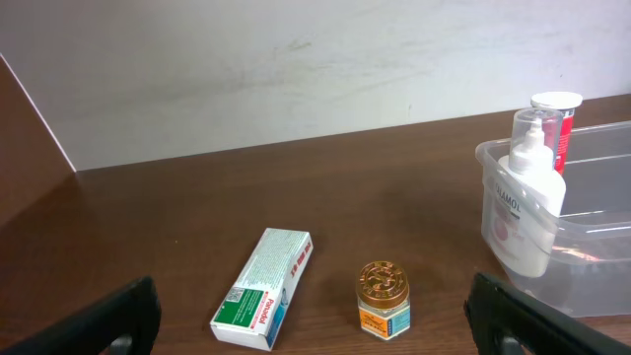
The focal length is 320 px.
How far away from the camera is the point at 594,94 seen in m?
0.58

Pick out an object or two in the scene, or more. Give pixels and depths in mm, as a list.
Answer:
- green-and-white box (264, 300): 265 mm
- white pump bottle (523, 211): 237 mm
- small gold-lidded jar (384, 297): 230 mm

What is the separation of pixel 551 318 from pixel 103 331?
9.7 centimetres

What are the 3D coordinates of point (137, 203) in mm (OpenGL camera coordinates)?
(-288, -40, -510)

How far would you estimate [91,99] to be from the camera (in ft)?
1.97

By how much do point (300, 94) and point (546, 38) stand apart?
1.409ft

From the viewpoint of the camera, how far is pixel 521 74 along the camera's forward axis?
563 millimetres

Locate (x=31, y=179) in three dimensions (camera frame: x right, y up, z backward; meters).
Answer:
(-0.528, -0.003, -0.584)

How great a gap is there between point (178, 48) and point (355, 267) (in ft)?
1.58

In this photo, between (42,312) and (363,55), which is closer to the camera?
(42,312)

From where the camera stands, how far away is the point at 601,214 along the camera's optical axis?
0.33 metres

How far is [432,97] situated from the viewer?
587 millimetres

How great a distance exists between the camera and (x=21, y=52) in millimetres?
563

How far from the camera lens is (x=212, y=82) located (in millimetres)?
581

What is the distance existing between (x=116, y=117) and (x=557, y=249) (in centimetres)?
70.3

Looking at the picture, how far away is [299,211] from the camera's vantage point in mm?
423

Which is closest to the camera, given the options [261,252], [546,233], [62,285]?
[546,233]

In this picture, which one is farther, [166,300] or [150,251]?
[150,251]
